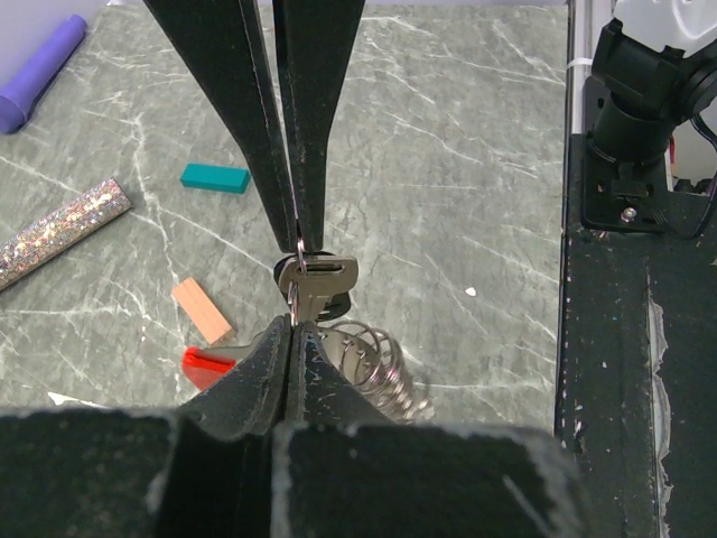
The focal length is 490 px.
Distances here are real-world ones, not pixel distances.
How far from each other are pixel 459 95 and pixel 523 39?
0.406 feet

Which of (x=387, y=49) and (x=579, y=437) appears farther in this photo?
(x=387, y=49)

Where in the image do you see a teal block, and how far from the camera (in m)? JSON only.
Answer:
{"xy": [215, 177], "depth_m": 0.522}

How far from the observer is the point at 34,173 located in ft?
1.872

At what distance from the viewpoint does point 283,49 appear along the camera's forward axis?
0.295 feet

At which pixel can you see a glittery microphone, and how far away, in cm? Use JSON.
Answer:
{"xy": [21, 252], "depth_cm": 46.6}

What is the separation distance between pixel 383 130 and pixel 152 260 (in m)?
0.290

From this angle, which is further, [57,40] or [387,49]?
[57,40]

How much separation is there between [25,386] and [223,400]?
459mm

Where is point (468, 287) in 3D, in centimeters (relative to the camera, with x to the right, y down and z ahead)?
(9.7, 1.7, 44.1)

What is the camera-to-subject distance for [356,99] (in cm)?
58.0

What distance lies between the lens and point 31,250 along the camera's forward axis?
471 millimetres

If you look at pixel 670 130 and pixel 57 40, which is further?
pixel 57 40

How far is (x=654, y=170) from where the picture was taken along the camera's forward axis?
0.474 meters

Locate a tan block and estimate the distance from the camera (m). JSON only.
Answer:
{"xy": [203, 311], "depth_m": 0.437}

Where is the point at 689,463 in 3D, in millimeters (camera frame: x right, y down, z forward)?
(229, 135, 353)

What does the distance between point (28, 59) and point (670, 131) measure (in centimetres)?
78.6

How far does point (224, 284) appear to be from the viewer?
464 millimetres

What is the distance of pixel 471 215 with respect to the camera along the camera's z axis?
48.0 centimetres

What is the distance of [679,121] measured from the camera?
1.333 feet
